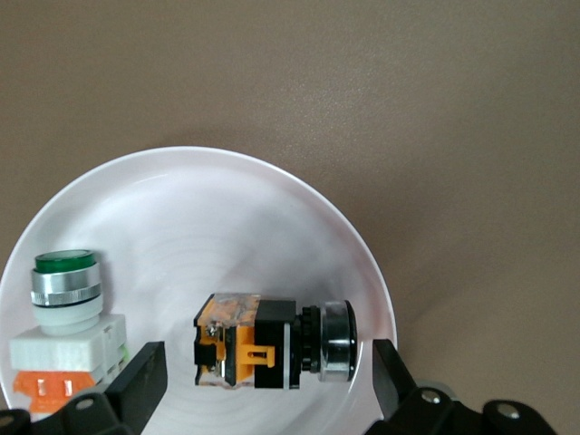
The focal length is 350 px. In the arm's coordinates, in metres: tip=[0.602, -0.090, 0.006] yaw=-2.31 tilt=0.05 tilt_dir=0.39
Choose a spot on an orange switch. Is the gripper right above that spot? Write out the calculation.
Orange switch: at (272, 344)
Spot straight below the gripper: (268, 346)
Error right in the picture ≈ 0.003 m
Error up in the picture ≈ 0.008 m
Picture right, in the arm's axes = (cos(yaw), sin(yaw)) = (cos(-2.31), sin(-2.31)) = (-0.674, -0.739)
Picture up, in the arm's axes = (-sin(yaw), cos(yaw)) = (0.739, -0.674)
Move = error right * picture right + error up * picture up = 0.003 * (-0.674, -0.739) + 0.008 * (0.739, -0.674) = (0.004, -0.008) m
New position = tip + move = (0.602, -0.090) + (0.004, -0.008) = (0.606, -0.098) m
Length of the move = sqrt(0.004^2 + (-0.008)^2) = 0.009 m
Lined up (within 0.02 m)? 0.009 < 0.02, so yes
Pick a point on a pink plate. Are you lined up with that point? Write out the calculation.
Pink plate: at (227, 208)
Spot straight below the gripper: (268, 346)
Error right in the picture ≈ -0.020 m
Error up in the picture ≈ 0.064 m
Picture right, in the arm's axes = (cos(yaw), sin(yaw)) = (cos(-2.31), sin(-2.31)) = (-0.674, -0.739)
Picture up, in the arm's axes = (-sin(yaw), cos(yaw)) = (0.739, -0.674)
Move = error right * picture right + error up * picture up = -0.020 * (-0.674, -0.739) + 0.064 * (0.739, -0.674) = (0.061, -0.028) m
New position = tip + move = (0.602, -0.090) + (0.061, -0.028) = (0.663, -0.118) m
Length of the move = sqrt(0.061^2 + (-0.028)^2) = 0.067 m
Lined up (within 0.02 m)? 0.067 >= 0.02, so no
